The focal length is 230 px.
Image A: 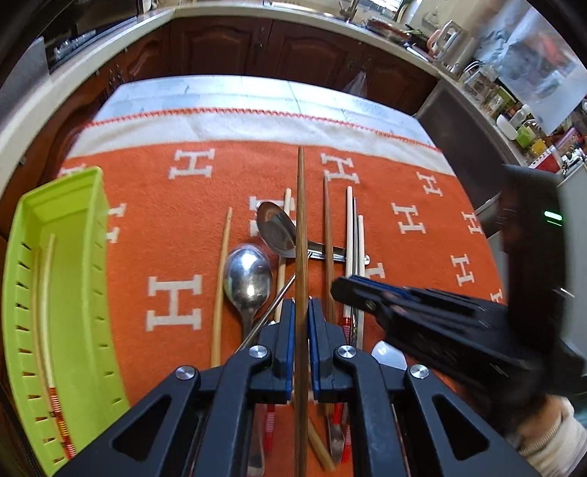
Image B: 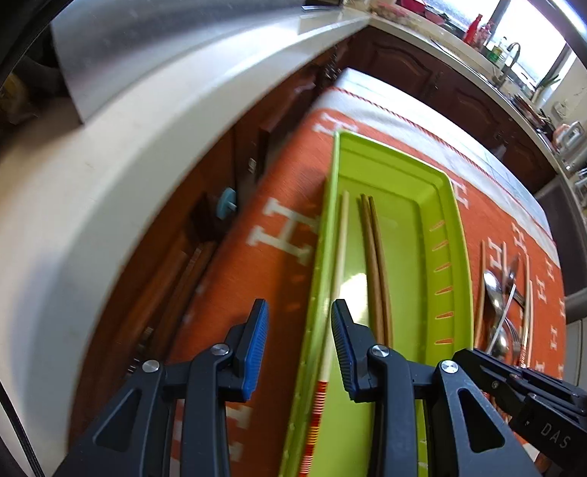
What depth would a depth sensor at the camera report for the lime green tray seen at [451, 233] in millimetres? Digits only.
166

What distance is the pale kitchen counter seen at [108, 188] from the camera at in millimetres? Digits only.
63

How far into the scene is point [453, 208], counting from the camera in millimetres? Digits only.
170

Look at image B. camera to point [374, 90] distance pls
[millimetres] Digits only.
331

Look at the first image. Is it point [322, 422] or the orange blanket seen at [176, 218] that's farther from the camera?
orange blanket seen at [176, 218]

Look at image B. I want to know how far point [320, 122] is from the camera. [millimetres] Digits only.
241

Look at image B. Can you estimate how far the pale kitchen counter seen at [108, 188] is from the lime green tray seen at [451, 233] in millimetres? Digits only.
225

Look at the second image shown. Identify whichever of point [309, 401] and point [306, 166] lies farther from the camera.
point [306, 166]

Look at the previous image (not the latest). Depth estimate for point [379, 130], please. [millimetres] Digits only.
368

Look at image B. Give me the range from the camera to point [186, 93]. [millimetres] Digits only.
88

